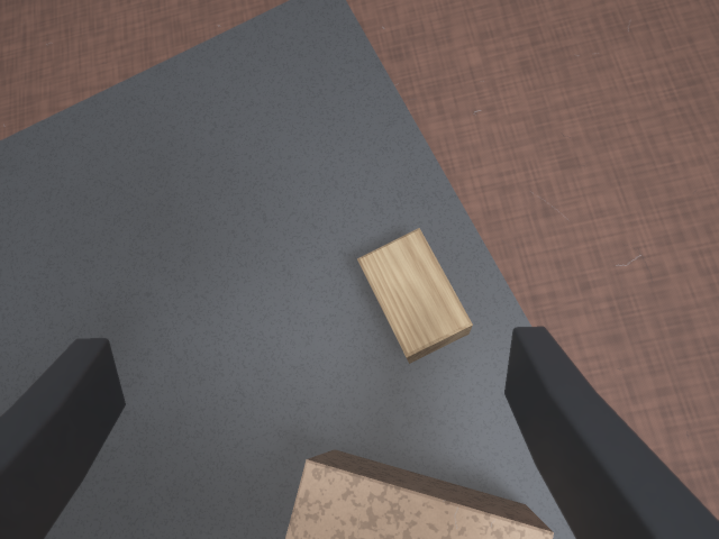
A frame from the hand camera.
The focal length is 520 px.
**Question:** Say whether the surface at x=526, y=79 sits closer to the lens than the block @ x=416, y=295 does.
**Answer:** no

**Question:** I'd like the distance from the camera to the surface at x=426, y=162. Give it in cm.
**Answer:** Maybe 26.9 centimeters.

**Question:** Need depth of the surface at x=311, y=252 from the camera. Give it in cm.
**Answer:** Somewhere near 26.4 centimeters.

